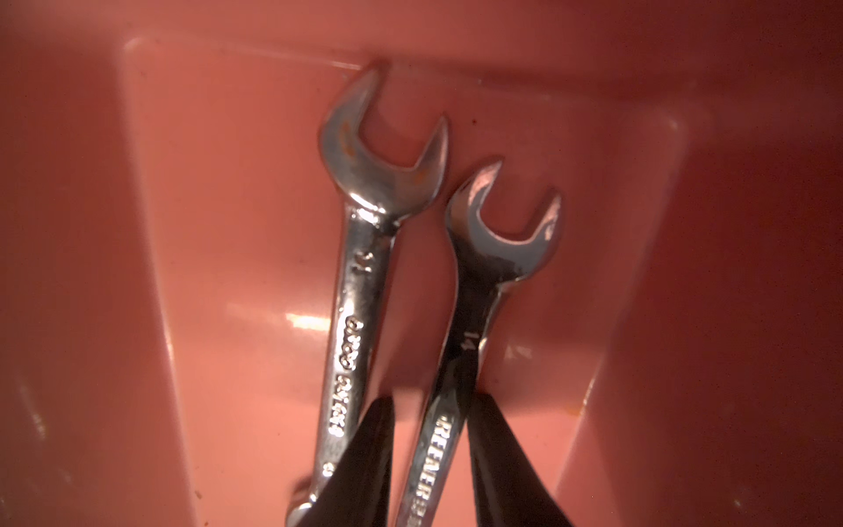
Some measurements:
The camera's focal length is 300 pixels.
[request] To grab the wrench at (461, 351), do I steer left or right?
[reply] right
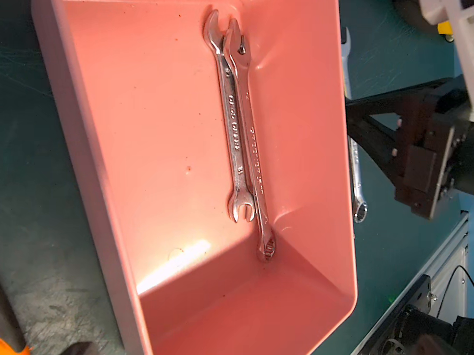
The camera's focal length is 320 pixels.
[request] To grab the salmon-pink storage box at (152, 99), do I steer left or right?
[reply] left
